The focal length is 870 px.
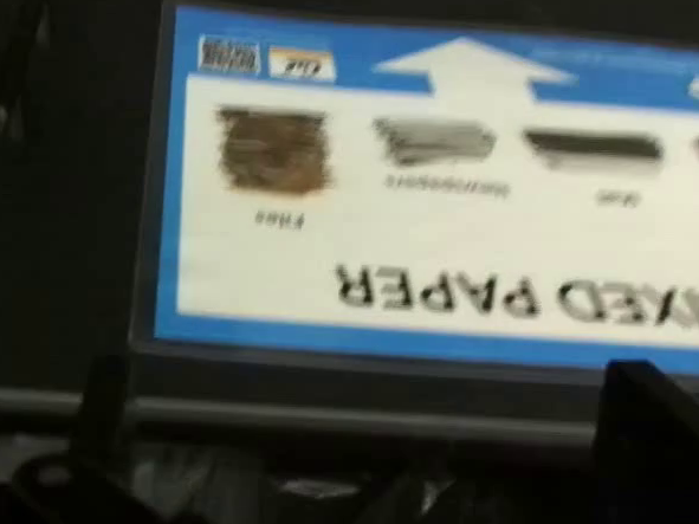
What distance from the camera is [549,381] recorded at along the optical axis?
0.923 feet

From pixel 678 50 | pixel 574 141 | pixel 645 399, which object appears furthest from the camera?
pixel 678 50

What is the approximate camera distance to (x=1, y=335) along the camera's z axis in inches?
9.76

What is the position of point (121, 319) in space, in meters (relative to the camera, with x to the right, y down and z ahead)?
(-0.071, 0.018, 0.261)

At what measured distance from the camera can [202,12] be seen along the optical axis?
42.0cm

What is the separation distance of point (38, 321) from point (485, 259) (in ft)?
0.513

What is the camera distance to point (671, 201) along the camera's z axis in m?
0.367

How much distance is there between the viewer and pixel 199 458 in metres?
0.260

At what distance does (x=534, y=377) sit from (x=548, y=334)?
2.1 cm

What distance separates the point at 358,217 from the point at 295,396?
0.291ft

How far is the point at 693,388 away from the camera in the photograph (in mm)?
292

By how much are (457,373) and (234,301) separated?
7.2 cm

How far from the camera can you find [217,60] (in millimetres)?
387

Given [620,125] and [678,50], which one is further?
[678,50]

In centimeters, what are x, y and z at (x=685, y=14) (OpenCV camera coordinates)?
(18.0, -13.5, 51.2)

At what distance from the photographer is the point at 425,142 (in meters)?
0.367

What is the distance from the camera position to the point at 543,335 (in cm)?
29.6

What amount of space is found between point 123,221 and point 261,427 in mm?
93

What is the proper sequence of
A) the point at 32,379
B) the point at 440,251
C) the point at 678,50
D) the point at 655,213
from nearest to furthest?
1. the point at 32,379
2. the point at 440,251
3. the point at 655,213
4. the point at 678,50

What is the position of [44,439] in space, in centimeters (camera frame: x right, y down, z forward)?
(-9.8, 5.7, 26.7)

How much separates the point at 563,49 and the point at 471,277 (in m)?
0.193

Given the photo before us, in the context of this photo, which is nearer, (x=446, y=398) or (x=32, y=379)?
(x=32, y=379)

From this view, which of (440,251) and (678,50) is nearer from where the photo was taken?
(440,251)
